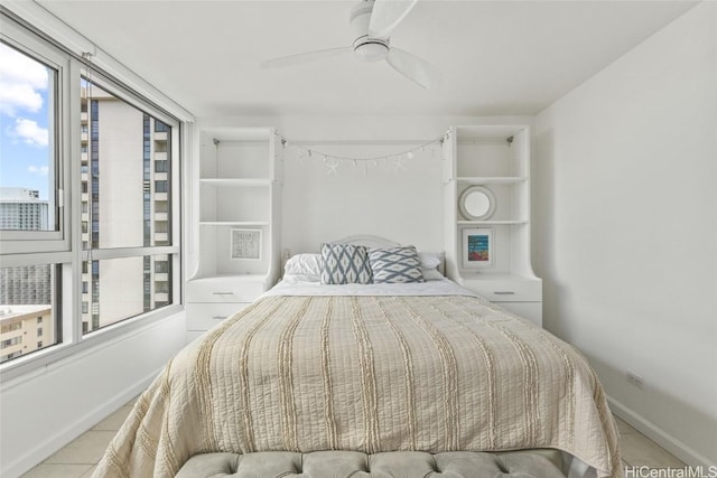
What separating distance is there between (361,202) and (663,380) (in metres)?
2.49

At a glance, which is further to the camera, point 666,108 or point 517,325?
point 666,108

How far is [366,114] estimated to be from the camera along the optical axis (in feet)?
11.3

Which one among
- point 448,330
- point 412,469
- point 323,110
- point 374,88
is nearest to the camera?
point 412,469

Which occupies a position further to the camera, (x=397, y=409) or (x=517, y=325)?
(x=517, y=325)

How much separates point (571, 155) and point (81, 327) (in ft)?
11.7

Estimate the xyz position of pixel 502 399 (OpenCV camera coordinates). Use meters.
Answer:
(0.50, 0.56, 1.28)

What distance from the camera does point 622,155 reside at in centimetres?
229

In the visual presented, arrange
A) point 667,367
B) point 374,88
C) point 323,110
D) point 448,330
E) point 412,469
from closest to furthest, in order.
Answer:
1. point 412,469
2. point 448,330
3. point 667,367
4. point 374,88
5. point 323,110

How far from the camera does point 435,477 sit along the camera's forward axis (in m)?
1.10

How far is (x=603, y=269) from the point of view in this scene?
249 centimetres

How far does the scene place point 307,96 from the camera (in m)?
2.98

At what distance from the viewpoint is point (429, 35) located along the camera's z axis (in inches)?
79.9

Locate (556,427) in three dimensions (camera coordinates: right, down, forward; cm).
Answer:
(69, 65, 127)

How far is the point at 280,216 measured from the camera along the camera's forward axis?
3471 mm

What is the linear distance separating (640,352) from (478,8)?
212cm

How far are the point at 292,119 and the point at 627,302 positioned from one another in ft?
9.88

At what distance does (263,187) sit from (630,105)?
2.89 metres

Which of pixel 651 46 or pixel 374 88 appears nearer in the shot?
pixel 651 46

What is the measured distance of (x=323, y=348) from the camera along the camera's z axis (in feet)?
4.38

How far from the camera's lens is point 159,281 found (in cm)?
321

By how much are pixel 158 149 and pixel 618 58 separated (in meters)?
3.52

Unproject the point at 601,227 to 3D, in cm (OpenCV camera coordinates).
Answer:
(166, -8, 250)
